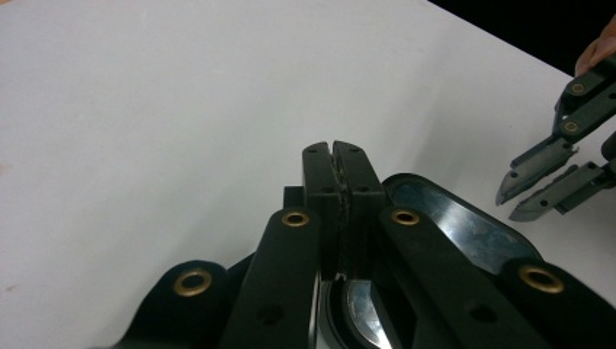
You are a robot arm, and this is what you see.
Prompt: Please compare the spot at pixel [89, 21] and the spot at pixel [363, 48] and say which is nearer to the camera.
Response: It's the spot at pixel [89, 21].

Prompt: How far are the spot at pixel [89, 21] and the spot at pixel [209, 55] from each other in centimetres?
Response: Somewhere around 9.8 centimeters.

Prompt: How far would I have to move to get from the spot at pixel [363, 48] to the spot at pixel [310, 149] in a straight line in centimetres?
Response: 23.9 centimeters or so.

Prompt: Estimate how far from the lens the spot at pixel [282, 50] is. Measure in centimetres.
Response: Roughly 28.5 centimeters from the viewpoint.

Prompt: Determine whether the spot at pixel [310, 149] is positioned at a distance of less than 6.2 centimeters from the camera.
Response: No.

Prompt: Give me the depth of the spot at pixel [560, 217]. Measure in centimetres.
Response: About 25.8 centimeters from the camera.

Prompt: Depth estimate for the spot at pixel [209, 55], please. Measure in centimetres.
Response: The camera is 26.0 centimeters from the spot at pixel [209, 55].

